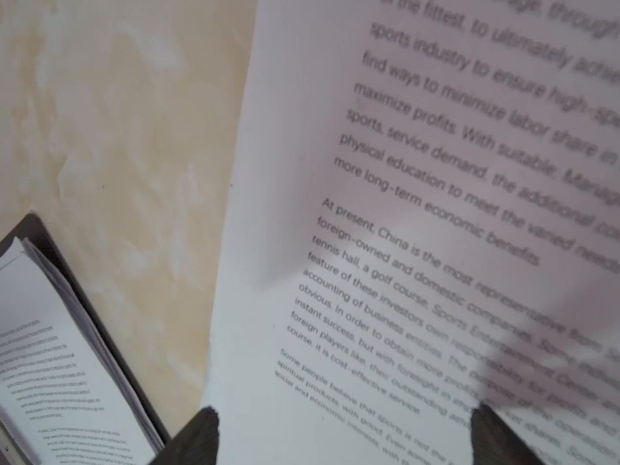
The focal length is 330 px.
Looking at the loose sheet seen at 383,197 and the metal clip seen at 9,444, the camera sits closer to the loose sheet.
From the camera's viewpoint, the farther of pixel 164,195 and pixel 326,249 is pixel 164,195.
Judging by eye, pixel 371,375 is 11 centimetres from the camera.
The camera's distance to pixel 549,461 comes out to 9 centimetres.
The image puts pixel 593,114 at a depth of 6 centimetres.
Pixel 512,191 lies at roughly 7 centimetres from the camera.
